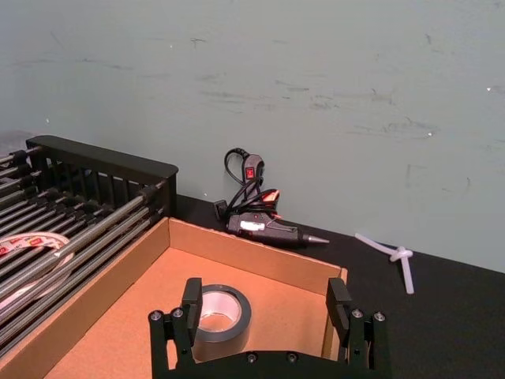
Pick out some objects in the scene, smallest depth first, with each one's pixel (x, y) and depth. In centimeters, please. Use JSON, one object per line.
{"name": "cardboard box", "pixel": [102, 332], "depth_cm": 25.8}
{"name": "gray tape roll", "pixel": [227, 302], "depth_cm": 27.5}
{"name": "red and white tape roll", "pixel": [10, 244], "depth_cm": 31.5}
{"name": "black soldering iron", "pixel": [251, 214], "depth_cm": 37.7}

